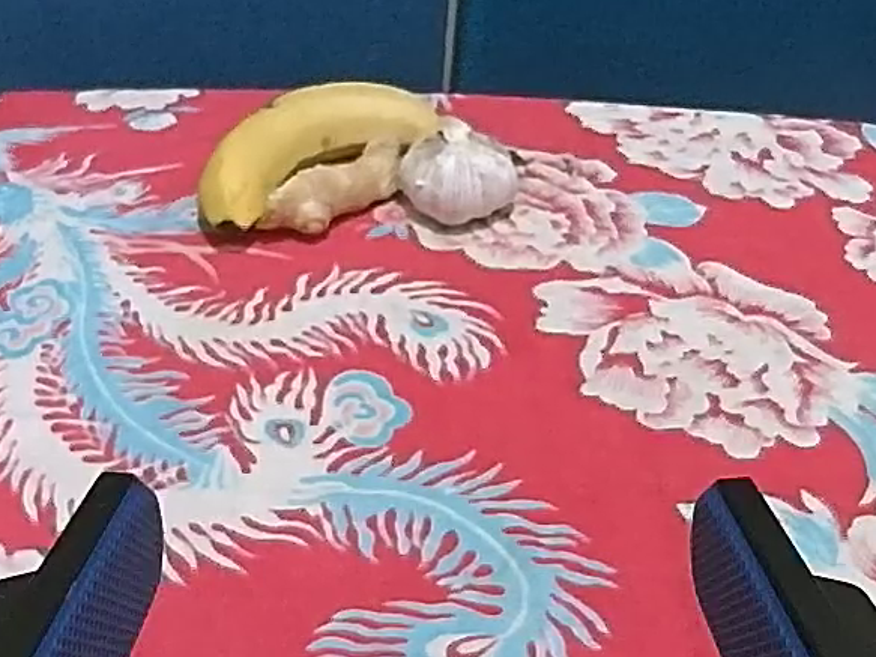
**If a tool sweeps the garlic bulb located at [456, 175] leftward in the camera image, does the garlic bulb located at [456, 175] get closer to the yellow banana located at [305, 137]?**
yes

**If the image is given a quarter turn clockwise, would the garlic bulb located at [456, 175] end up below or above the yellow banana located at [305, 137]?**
below

